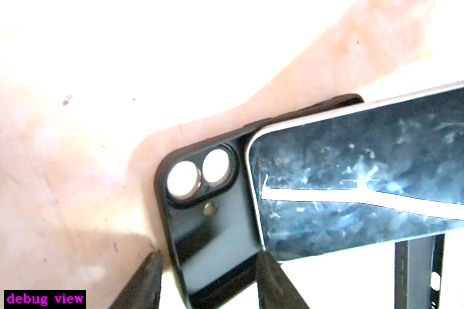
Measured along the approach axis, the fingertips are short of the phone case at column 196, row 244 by twelve millimetres.
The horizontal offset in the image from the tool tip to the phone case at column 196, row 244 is five millimetres left.
